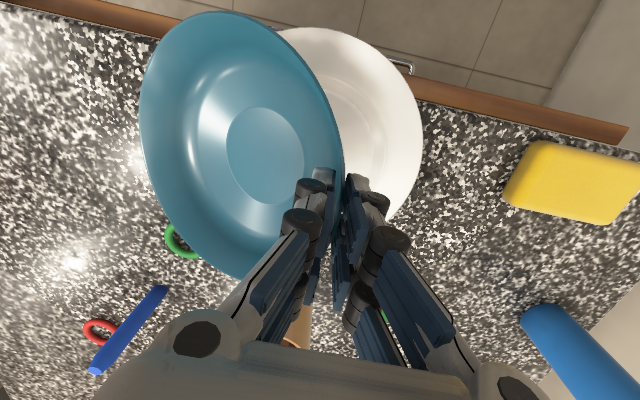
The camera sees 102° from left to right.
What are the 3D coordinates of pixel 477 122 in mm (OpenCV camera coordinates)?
(181, -89, 298)

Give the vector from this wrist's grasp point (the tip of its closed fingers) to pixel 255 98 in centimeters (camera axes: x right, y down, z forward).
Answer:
(-5.6, -8.8, 4.8)

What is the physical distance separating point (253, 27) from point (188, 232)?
16.9cm

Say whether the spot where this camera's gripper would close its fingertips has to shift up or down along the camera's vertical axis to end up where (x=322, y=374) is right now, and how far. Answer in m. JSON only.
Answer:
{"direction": "down", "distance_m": 0.021}

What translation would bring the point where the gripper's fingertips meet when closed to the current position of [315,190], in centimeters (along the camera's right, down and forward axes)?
(-1.0, -1.6, -2.9)

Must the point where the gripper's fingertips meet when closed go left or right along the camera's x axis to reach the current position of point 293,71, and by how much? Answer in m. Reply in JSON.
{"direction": "left", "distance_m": 0.024}

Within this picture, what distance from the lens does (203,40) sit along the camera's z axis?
0.17 meters

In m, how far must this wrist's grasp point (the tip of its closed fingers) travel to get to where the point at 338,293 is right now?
0.04

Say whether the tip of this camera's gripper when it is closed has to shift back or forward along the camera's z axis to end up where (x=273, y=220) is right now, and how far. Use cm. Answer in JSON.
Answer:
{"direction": "forward", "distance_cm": 7.4}

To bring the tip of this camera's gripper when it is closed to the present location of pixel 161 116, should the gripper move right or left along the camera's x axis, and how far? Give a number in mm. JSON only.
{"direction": "left", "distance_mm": 135}

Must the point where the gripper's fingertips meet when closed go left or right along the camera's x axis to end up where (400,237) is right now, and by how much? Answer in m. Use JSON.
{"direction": "right", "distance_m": 0.022}

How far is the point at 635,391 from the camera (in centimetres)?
29.1

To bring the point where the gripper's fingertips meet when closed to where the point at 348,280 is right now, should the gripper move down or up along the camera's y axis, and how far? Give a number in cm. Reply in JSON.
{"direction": "down", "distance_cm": 2.4}

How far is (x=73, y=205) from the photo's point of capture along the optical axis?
1.215ft

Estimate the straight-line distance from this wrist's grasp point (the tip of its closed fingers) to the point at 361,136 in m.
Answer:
0.18

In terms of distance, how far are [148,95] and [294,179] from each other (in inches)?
4.94

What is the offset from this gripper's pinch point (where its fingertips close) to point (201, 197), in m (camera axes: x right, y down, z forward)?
(-0.118, -0.014, 0.092)

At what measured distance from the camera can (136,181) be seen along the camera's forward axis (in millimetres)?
350

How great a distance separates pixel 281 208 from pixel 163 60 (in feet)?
0.44

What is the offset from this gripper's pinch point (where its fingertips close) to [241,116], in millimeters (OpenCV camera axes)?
(-71, -79, 62)
